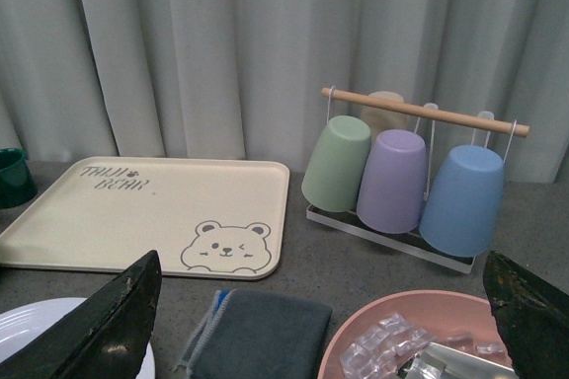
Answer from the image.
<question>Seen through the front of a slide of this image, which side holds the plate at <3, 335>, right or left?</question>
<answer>left</answer>
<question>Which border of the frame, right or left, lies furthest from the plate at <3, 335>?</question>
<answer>right</answer>
